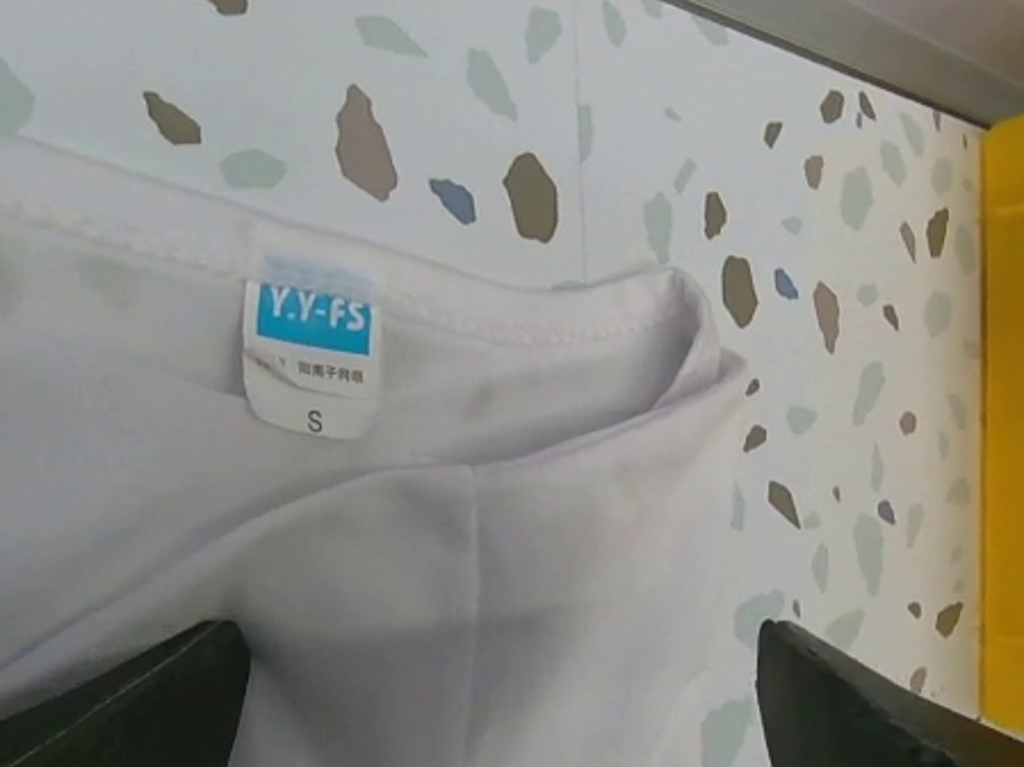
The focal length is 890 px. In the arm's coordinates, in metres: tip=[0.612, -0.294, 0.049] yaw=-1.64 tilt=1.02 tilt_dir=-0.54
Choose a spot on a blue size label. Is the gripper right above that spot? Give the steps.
Blue size label: pixel (309, 318)
Spot straight below the gripper: (416, 622)
Gap right in the picture ≈ -0.021 m
Gap up in the picture ≈ 0.057 m
Picture right, in the arm's axes = (cos(yaw), sin(yaw)) = (cos(-1.64), sin(-1.64)) = (-0.069, -0.998)
Picture up, in the arm's axes = (-sin(yaw), cos(yaw)) = (0.998, -0.069)
Move = gap right · picture right + gap up · picture up = -0.021 · (-0.069, -0.998) + 0.057 · (0.998, -0.069) = (0.058, 0.017) m
Target = tip + move = (0.612, -0.294) + (0.058, 0.017) = (0.670, -0.277) m
Length of the move = √(0.058² + 0.017²) = 0.060 m
Lined up (within 0.02 m)? 0.060 ≥ 0.02, so no
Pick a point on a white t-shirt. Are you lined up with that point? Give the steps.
White t-shirt: pixel (470, 592)
Spot straight below the gripper: (416, 622)
Gap right in the picture ≈ 0.012 m
Gap up in the picture ≈ 0.006 m
Picture right, in the arm's axes = (cos(yaw), sin(yaw)) = (cos(-1.64), sin(-1.64)) = (-0.069, -0.998)
Picture up, in the arm's axes = (-sin(yaw), cos(yaw)) = (0.998, -0.069)
Move = gap right · picture right + gap up · picture up = 0.012 · (-0.069, -0.998) + 0.006 · (0.998, -0.069) = (0.005, -0.012) m
Target = tip + move = (0.612, -0.294) + (0.005, -0.012) = (0.617, -0.306) m
Length of the move = √(0.005² + (-0.012)²) = 0.013 m
Lined up (within 0.02 m)? 0.013 < 0.02, so yes
